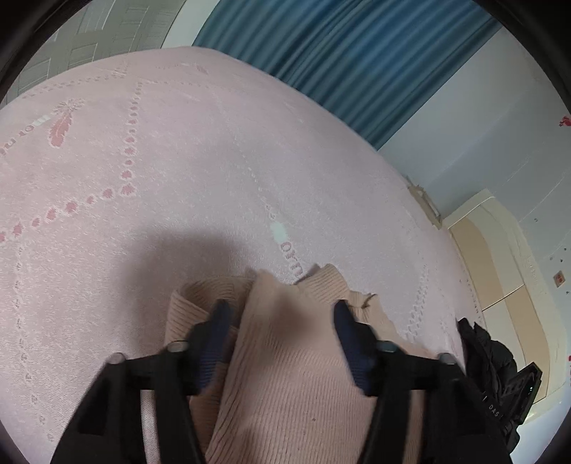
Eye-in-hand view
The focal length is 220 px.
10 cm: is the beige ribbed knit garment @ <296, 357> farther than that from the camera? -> Yes.
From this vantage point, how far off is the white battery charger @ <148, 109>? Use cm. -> No white battery charger in view, so I can't say.
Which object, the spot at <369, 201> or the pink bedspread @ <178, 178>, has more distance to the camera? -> The spot at <369, 201>.
